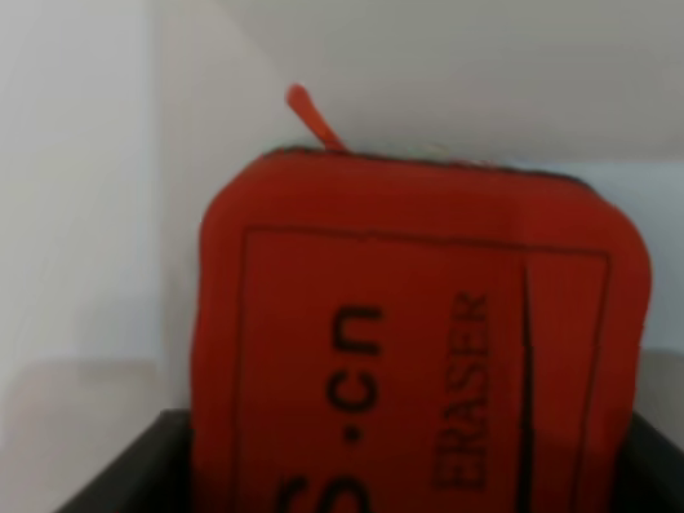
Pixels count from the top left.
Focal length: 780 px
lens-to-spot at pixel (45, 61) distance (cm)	11.4
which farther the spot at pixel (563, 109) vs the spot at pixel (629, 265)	spot at pixel (563, 109)
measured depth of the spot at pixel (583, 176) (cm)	11.7
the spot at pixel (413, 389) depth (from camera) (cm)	9.6
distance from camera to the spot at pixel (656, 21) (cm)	11.1
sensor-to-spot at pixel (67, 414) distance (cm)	13.0
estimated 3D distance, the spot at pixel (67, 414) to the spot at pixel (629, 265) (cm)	9.0
